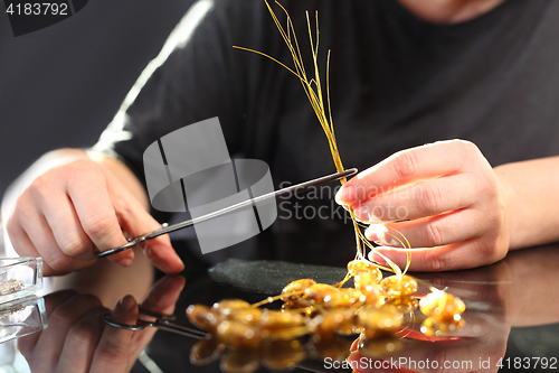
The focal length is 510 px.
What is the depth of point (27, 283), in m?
0.351
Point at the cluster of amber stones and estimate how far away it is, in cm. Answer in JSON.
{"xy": [321, 320], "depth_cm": 25.6}
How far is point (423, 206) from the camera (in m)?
0.353
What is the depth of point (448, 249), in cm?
37.8
